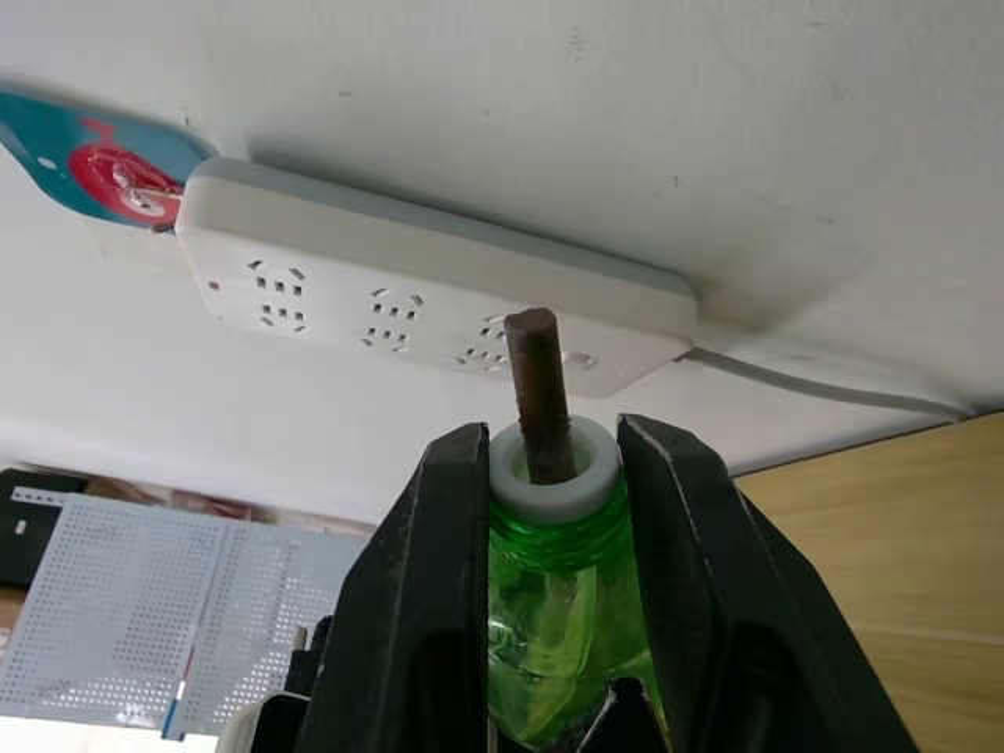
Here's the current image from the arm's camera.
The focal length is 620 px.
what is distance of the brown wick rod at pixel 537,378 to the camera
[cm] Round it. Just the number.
9
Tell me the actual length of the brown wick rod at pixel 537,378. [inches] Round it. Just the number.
1
